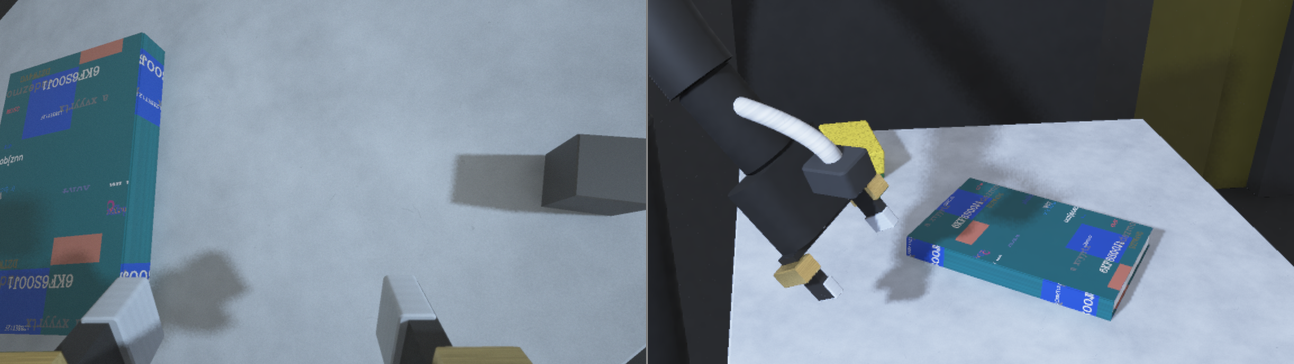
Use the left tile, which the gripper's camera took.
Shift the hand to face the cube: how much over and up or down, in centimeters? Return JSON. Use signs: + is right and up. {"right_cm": 12.8, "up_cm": 3.2}
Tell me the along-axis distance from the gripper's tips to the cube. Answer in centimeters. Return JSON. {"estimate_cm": 3.5}
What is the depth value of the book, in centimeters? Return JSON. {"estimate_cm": 19.9}
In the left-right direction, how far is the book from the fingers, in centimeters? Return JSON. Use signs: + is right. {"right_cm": -15.4}
